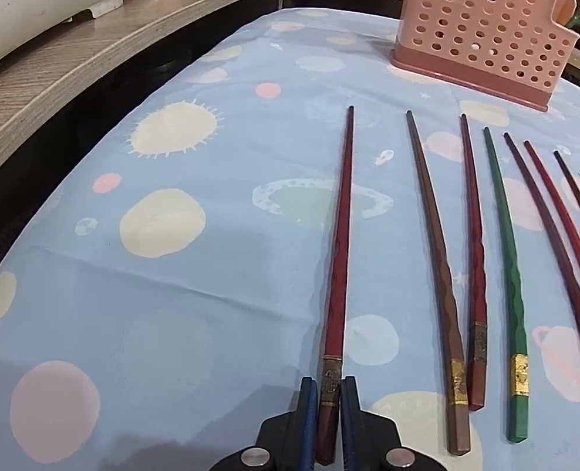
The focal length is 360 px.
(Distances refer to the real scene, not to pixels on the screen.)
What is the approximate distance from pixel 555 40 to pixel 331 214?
31.7 cm

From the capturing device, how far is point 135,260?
165 millimetres

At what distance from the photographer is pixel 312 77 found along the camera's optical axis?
0.962 feet

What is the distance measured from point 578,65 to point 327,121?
0.624m

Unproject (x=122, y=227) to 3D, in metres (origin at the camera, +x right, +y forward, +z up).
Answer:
(-0.089, 0.179, 0.007)

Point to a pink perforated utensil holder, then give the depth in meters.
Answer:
[485,35], 0.275 meters

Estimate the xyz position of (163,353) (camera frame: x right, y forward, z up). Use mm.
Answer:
(-52, 134, -46)

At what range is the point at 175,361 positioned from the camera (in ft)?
0.434

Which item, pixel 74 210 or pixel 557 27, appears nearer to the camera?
pixel 74 210

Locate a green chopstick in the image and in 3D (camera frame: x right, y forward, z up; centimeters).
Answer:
[508, 277], at (11.2, 16.1, -1.8)

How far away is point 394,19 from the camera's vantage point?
1.575 ft

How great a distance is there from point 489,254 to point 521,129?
0.177 meters

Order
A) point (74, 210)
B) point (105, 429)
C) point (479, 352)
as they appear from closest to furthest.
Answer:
point (105, 429) → point (479, 352) → point (74, 210)

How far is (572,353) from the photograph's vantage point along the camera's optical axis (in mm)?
132

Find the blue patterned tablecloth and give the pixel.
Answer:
(209, 277)

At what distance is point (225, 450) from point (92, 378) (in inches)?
2.53

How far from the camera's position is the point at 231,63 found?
0.313 meters

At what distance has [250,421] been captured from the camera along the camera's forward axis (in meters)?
0.118

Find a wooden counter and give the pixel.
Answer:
(33,83)

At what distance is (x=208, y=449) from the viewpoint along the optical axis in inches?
4.34

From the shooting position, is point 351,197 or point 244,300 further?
point 351,197
